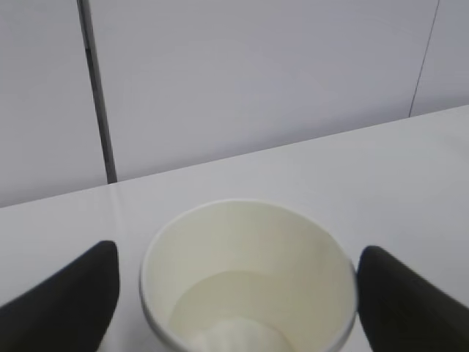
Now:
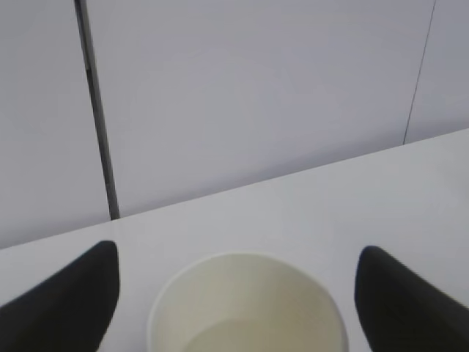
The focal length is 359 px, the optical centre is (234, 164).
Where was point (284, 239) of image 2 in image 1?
[285, 204]
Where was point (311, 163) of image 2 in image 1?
[314, 133]
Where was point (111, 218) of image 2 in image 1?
[108, 182]
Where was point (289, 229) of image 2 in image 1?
[291, 195]
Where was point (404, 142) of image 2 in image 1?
[409, 115]
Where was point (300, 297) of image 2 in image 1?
[302, 243]
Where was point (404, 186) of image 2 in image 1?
[409, 156]
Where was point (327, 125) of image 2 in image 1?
[332, 93]
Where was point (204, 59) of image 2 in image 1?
[204, 15]
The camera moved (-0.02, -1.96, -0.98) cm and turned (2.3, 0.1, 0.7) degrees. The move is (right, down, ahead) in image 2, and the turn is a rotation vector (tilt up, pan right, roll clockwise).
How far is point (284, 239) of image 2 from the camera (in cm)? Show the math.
Match in image 1: (285, 204)
Lens distortion: small
Without the rotation = (285, 204) rotated by (-2.3, -0.1, -0.7) degrees = (285, 218)
Parallax in y = 218 − 239 = -21 px
Pixels from centre = 218 − 164 = 54 px
Depth = (focal length × move down − pixels from centre × move ahead) / parallax = (359 × (-1.96) − 54 × (-0.98)) / (-21) = (-703.64 − (-52.92)) / (-21) = -650.72 / (-21) = 31.0 cm
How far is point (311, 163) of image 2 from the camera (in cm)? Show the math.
Match in image 1: (314, 133)
Lens distortion: small
Without the rotation = (314, 133) rotated by (-2.3, -0.1, -0.7) degrees = (313, 147)
Parallax in y = 147 − 163 = -16 px
Pixels from centre = 147 − 164 = -17 px
Depth = (focal length × move down − pixels from centre × move ahead) / parallax = (359 × (-1.96) − (-17) × (-0.98)) / (-16) = (-703.64 − 16.66) / (-16) = -720.3 / (-16) = 45.0 cm
